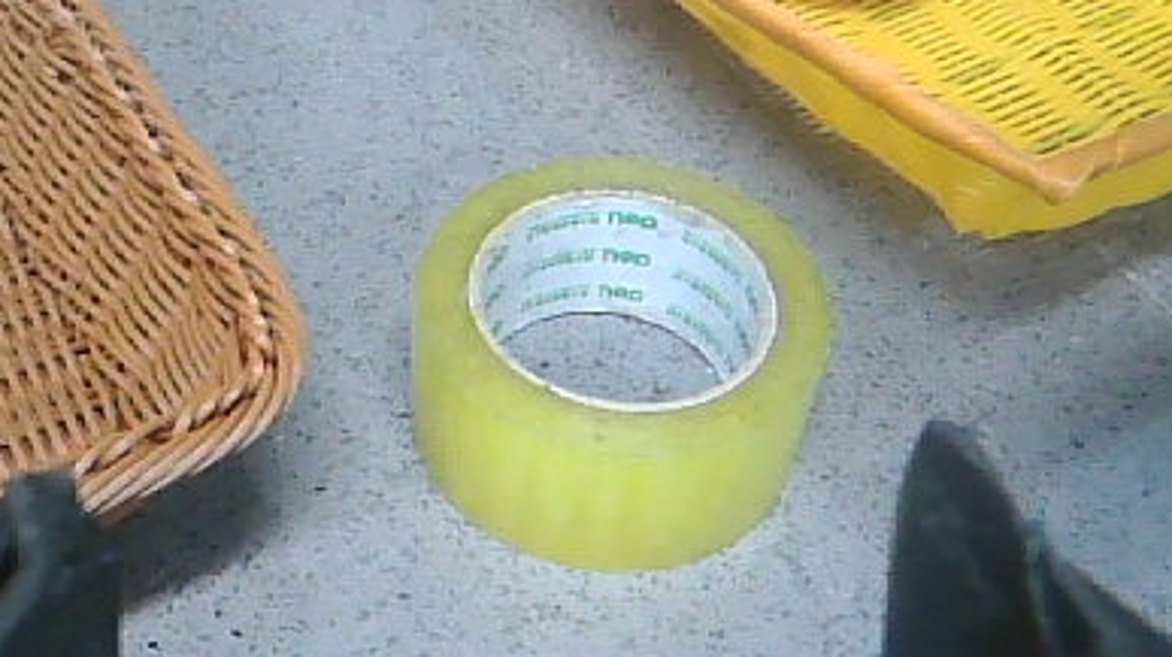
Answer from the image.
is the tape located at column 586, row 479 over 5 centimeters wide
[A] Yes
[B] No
[A]
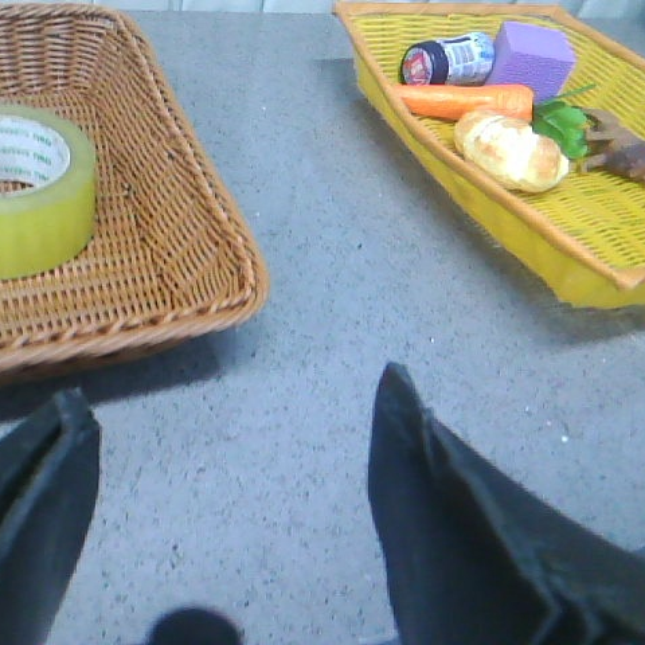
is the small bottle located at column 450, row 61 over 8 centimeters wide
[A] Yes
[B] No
[B]
